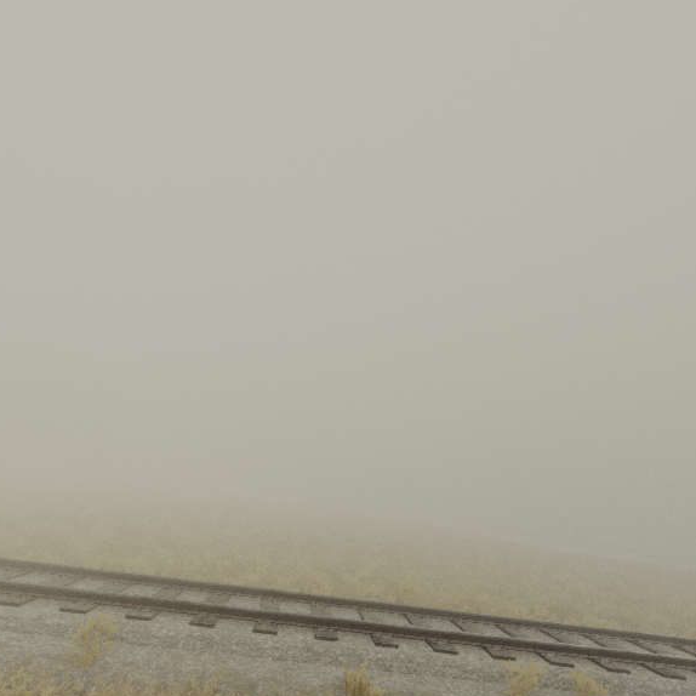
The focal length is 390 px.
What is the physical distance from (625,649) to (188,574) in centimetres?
1102

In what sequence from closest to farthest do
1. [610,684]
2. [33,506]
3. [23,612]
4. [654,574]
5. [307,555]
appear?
[23,612] → [610,684] → [307,555] → [33,506] → [654,574]

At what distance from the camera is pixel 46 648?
17.2ft

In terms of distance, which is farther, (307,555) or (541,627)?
(307,555)

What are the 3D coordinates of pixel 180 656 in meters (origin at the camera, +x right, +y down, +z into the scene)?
(-2.52, 4.65, 5.55)

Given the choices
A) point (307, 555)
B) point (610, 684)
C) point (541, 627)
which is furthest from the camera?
point (307, 555)

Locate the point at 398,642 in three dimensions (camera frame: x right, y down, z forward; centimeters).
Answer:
(91, 545, 697)

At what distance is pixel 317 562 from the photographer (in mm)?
15598

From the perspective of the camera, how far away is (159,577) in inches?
321

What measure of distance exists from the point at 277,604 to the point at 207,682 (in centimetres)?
312

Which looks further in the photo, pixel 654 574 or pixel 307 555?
pixel 654 574

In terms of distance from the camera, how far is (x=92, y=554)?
11.4m

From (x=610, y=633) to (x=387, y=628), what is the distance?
232 inches

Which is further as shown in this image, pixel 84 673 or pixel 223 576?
pixel 223 576

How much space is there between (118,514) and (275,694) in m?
19.5

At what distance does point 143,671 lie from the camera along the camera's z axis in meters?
5.04

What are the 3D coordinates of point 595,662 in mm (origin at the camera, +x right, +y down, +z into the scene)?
(4687, 6008, 7286)

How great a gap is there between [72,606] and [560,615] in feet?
43.4

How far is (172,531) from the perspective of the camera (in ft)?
57.4

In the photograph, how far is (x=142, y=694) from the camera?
4.71 m
